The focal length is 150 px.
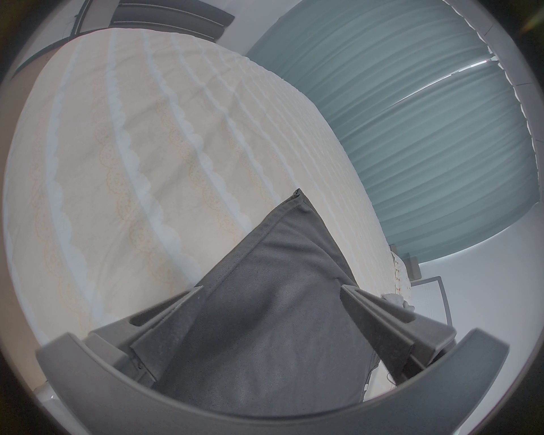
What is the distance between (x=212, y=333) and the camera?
0.319 ft

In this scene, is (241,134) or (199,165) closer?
(199,165)

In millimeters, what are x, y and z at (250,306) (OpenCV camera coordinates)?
(-21, 87, 130)

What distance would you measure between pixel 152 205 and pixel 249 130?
0.636 feet

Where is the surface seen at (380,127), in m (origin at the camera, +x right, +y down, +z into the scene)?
(0.987, -0.812, 1.012)

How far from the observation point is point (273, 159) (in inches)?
9.66

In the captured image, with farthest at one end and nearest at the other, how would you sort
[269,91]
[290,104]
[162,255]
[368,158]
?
[368,158] > [290,104] > [269,91] > [162,255]

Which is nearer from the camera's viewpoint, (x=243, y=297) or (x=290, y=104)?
(x=243, y=297)

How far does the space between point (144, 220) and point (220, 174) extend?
0.311ft

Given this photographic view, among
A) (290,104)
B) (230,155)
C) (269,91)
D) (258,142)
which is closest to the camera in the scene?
(230,155)

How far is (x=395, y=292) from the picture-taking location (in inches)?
30.90

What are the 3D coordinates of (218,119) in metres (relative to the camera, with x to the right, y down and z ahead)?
(-0.077, -0.143, 0.185)

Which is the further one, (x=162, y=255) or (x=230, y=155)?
(x=230, y=155)

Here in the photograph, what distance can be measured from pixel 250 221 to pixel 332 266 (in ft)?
0.568

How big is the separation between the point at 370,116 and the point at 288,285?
1.582m

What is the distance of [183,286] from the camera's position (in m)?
0.101

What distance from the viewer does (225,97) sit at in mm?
212

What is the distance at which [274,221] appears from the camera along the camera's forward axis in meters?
0.191

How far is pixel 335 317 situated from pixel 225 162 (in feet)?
0.971

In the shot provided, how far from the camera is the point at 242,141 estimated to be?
206 mm

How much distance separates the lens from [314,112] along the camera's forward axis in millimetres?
790

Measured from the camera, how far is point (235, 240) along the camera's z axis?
0.490 feet
